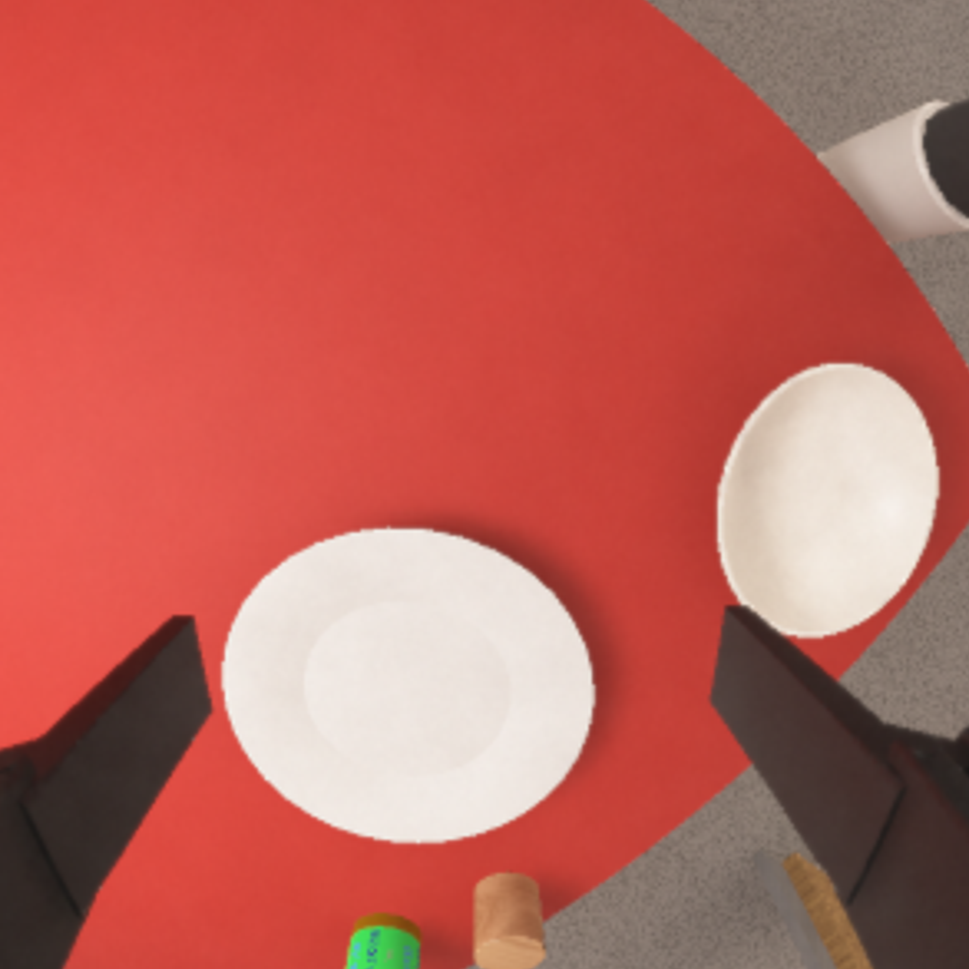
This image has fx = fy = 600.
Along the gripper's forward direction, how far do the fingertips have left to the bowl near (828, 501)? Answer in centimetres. That'd be 21.3 centimetres.
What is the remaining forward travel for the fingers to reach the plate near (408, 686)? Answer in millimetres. Around 218 millimetres forward.
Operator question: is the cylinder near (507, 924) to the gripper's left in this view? No
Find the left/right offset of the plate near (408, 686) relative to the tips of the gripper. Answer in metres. From here, 0.029 metres to the left.
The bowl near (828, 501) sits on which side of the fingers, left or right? From what I can see, right.
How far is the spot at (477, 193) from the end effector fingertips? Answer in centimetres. The spot at (477, 193) is 26.5 centimetres away.
